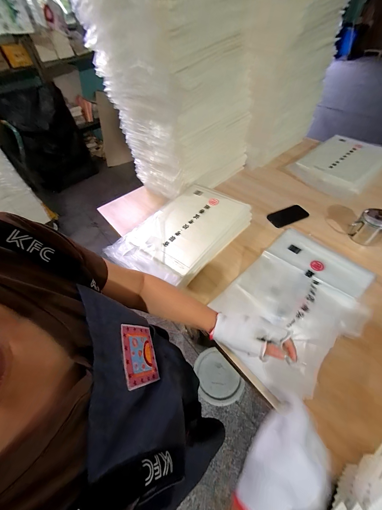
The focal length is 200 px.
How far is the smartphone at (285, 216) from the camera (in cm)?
81.9
